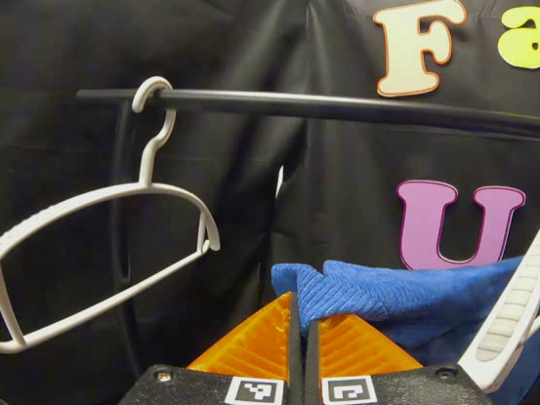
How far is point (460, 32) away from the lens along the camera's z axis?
1.961ft

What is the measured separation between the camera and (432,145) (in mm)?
688

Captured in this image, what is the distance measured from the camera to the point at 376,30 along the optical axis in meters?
0.751

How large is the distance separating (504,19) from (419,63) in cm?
30.5

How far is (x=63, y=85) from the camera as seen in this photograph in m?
0.352

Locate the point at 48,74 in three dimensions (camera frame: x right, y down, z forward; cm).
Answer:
(-32.2, -18.0, 32.5)

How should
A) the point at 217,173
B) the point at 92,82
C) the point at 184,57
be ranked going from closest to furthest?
the point at 92,82 < the point at 184,57 < the point at 217,173

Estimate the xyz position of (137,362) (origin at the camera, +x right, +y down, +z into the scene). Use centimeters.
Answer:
(-13.1, 18.2, 24.8)

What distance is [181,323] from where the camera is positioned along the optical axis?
0.660m

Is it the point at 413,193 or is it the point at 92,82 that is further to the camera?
the point at 413,193

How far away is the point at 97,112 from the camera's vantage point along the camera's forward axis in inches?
16.21

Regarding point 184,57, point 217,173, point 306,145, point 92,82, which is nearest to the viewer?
point 92,82

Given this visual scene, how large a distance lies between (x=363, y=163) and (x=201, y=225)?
569 millimetres

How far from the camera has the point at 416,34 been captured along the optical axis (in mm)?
672

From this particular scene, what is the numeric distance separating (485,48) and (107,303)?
916 millimetres

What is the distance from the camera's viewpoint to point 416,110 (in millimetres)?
181

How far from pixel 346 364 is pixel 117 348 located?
1.950 feet

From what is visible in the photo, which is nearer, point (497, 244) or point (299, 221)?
point (497, 244)

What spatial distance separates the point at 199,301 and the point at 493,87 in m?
0.918

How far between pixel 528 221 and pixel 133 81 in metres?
0.880

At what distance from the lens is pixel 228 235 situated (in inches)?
29.94

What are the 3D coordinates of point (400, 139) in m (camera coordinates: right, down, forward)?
(0.338, -0.179, 0.740)
